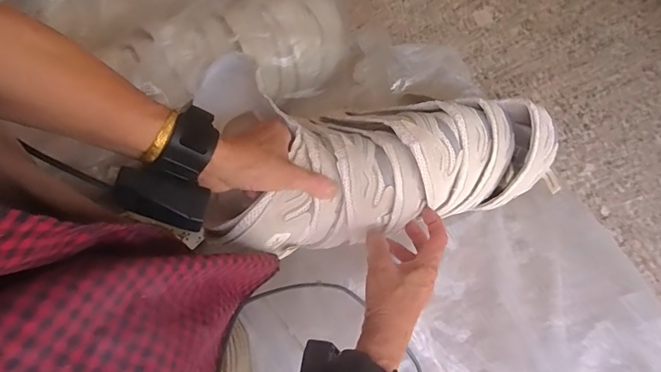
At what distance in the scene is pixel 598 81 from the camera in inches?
25.05

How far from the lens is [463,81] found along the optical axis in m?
0.61

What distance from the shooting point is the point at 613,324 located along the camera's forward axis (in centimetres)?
50.8

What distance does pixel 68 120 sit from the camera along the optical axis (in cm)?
29.4

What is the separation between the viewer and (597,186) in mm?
585

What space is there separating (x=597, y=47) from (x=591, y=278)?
36.4 cm

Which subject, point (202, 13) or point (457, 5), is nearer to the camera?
point (202, 13)

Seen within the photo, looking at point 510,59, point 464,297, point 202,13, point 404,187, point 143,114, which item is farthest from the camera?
point 510,59

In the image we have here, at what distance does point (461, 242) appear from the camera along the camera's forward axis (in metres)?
0.55

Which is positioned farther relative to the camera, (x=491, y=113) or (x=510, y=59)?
(x=510, y=59)

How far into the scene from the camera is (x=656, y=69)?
25.16 inches

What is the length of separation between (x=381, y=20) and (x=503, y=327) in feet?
1.59

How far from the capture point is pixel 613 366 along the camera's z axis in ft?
1.65

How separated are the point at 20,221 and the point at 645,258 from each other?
0.66 metres

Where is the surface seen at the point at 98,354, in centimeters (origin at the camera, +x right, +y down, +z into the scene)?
(-12.6, 9.1, 23.0)

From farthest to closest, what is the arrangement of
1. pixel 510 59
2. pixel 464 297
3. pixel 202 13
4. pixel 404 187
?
pixel 510 59 > pixel 464 297 > pixel 202 13 > pixel 404 187

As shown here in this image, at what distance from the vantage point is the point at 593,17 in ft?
2.20

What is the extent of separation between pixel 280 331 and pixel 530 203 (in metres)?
0.36

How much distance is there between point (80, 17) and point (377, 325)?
1.676 ft

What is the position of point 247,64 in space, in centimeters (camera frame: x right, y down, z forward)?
(-9.5, -14.0, 48.8)

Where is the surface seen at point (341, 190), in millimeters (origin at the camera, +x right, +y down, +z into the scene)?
(11, 5, 440)

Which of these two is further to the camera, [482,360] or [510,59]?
[510,59]

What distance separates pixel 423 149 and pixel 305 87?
200 millimetres
